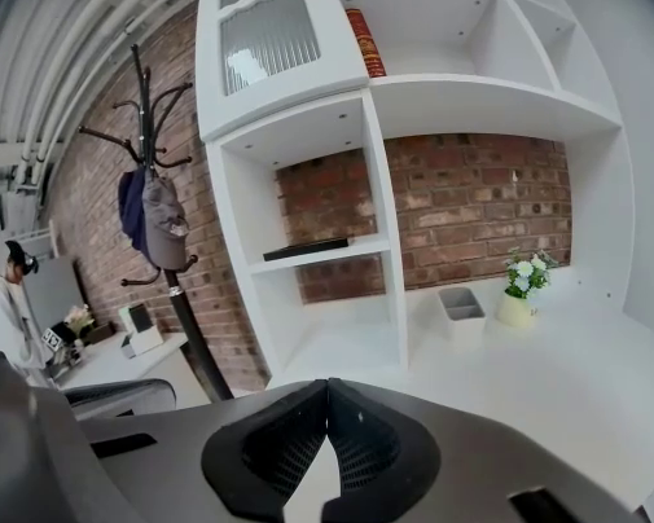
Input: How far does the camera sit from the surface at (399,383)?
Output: ~299 millimetres.
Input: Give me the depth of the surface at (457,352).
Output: ~336 millimetres.
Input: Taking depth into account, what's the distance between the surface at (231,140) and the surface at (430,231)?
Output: ~557 millimetres.
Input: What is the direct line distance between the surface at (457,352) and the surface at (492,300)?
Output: ~246 millimetres.
